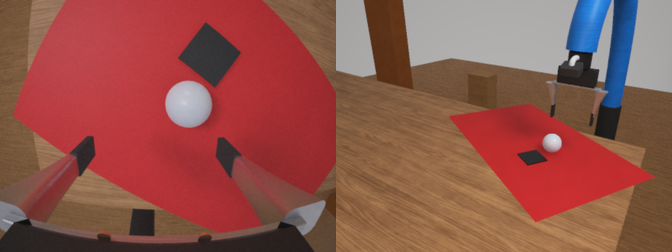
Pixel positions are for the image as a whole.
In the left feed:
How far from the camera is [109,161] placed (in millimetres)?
272

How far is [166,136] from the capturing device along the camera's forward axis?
0.267 metres

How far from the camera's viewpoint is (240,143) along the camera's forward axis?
27.9 cm

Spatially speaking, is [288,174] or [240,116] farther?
[288,174]

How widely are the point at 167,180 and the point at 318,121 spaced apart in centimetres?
31.0

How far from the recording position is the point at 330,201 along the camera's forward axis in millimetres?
1530

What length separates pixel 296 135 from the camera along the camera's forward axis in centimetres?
28.5

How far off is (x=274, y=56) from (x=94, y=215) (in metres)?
1.628

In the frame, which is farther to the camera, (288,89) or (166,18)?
(288,89)

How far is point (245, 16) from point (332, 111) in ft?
0.865

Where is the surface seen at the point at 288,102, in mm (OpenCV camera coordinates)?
(202, -38, 266)

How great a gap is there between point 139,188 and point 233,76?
224 mm

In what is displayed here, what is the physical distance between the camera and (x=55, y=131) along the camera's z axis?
0.829 ft

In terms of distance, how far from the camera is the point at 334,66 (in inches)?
9.98

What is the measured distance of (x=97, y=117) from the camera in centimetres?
25.1

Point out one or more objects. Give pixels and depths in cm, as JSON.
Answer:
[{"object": "ball", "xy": [188, 104], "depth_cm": 19.9}, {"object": "tile", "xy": [210, 54], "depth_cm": 23.5}]

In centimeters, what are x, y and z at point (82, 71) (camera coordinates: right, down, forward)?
(-11.7, -7.6, 23.2)
